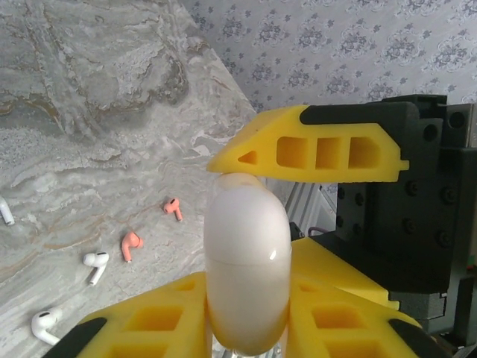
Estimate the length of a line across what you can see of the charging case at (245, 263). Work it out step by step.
Actual size ~ 2.0 cm
Opposite edges: (206, 266), (290, 260)
Size in pixels = sqrt((290 - 206)**2 + (266 - 260)**2) = 84 px
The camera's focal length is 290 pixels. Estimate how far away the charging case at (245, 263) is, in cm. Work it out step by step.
Depth = focal length * actual size / size in pixels = 290 * 2.0 / 84 = 6.9 cm
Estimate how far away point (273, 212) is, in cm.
6.7
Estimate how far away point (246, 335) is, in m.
0.07
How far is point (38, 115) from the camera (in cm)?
30.0
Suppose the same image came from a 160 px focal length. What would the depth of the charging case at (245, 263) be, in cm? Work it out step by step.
Depth = focal length * actual size / size in pixels = 160 * 2.0 / 84 = 3.8 cm
